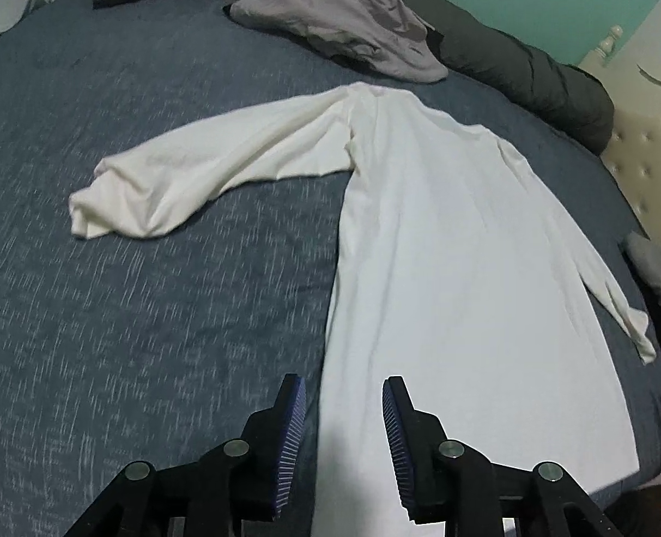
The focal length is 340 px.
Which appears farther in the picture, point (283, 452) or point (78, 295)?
point (78, 295)

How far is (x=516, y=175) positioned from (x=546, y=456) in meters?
0.493

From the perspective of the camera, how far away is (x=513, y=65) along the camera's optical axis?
799 mm

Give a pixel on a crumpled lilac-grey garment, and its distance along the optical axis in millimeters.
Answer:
[357,26], 538 millimeters

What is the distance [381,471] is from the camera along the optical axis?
21.5 centimetres

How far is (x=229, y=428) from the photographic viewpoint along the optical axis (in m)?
0.202

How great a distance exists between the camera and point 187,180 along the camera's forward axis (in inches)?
11.22

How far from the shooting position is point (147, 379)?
19.9 centimetres

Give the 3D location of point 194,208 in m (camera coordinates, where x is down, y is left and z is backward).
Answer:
(-0.054, 0.120, -0.278)

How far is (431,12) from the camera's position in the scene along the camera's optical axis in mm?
741

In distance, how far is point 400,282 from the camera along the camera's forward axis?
32.2 centimetres

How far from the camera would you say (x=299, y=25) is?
51.6 cm

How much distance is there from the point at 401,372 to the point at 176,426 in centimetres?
18.3

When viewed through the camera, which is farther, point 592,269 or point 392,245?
point 592,269

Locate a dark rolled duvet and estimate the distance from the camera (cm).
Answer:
[521, 59], 80.1 cm

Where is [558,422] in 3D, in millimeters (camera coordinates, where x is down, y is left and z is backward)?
(173, -263, -290)

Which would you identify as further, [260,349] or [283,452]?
[260,349]

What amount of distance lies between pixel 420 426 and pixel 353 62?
66.0 centimetres

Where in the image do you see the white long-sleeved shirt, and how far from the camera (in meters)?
(456, 272), 0.357 meters

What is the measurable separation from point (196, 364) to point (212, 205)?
15.0cm

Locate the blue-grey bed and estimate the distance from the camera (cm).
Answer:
(68, 359), 17.9 cm
